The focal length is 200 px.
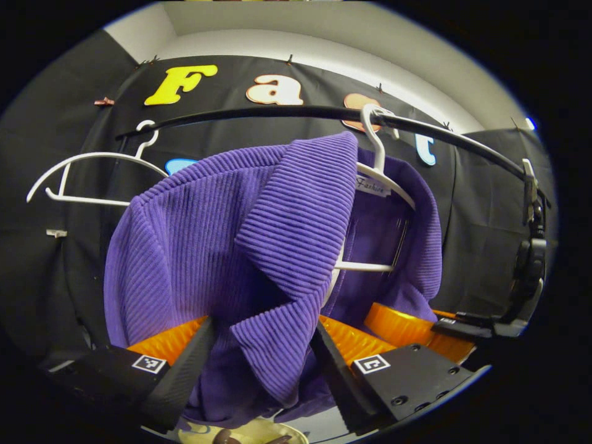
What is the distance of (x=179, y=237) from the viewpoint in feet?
0.336

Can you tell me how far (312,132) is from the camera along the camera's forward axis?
67.0 centimetres

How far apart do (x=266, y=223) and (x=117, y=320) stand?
13.1 cm

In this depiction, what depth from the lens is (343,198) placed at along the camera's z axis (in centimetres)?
10.9

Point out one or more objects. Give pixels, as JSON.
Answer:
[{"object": "hamper", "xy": [245, 435]}]

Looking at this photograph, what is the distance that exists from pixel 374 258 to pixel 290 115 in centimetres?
19.6

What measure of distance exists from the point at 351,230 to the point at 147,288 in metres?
0.172

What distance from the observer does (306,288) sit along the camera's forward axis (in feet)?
0.307

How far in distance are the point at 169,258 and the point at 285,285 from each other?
72 millimetres

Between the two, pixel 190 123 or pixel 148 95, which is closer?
pixel 190 123

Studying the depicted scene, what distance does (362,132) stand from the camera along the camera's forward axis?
72.4 centimetres

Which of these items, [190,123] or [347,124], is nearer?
[190,123]

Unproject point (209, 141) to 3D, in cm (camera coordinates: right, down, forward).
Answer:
(-28.8, -32.3, 58.5)

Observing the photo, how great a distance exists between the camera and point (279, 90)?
650 millimetres

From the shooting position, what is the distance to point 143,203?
92mm

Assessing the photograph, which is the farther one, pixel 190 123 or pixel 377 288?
pixel 190 123

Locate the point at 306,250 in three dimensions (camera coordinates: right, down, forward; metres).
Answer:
(0.005, 0.016, 0.097)

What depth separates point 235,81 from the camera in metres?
0.610
